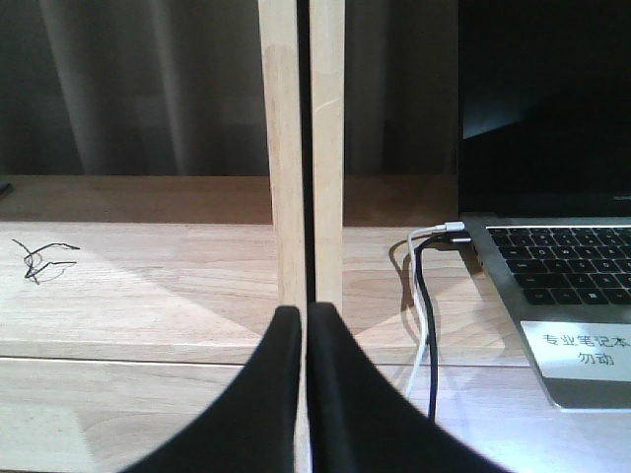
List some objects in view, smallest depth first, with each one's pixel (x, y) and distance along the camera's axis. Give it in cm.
- black cable: [432, 337], 33.6 cm
- white cable: [448, 226], 45.5 cm
- silver laptop: [544, 149], 46.5 cm

